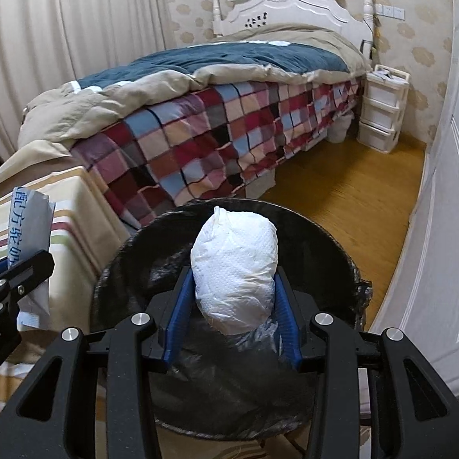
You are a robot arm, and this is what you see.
Measured across, the white tissue wad comes to 39 millimeters.
In this photo, of the black-lined bin and the white tissue wad, the one closer to the camera is the white tissue wad.
